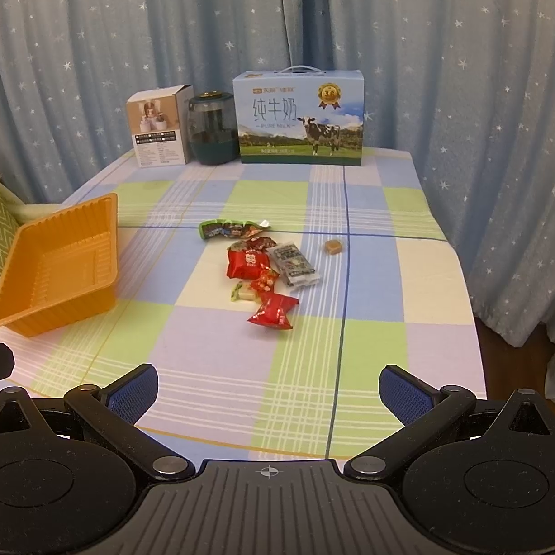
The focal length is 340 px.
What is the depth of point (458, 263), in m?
0.46
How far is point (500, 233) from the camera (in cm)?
100.1
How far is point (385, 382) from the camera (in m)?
0.12
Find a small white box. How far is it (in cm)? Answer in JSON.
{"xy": [155, 113], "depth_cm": 68.8}
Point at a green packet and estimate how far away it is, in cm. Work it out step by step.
Position in the image: (235, 229)
Endpoints: (198, 229), (269, 227)
Size in pixels = √((269 - 198)² + (229 - 227)²) = 71 px
Physical size ≈ 11.0 cm
Depth = focal length · physical size / size in pixels = 340 · 11.0 / 71 = 52.7 cm
